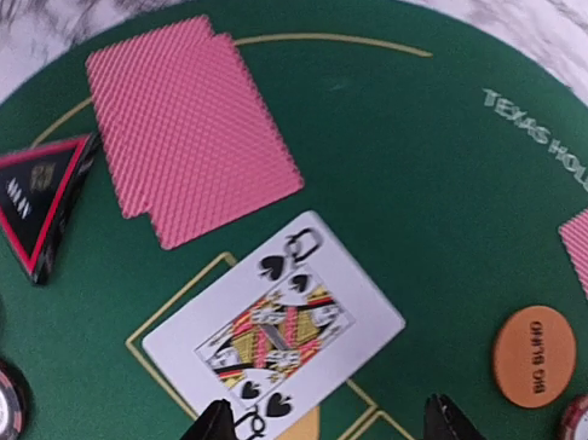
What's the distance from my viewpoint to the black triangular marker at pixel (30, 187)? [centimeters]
14.5cm
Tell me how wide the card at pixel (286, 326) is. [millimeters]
63mm
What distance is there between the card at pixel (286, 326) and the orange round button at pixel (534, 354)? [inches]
4.5in
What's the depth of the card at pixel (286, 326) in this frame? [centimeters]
15.9cm
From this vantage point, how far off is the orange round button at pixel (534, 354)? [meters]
0.170m
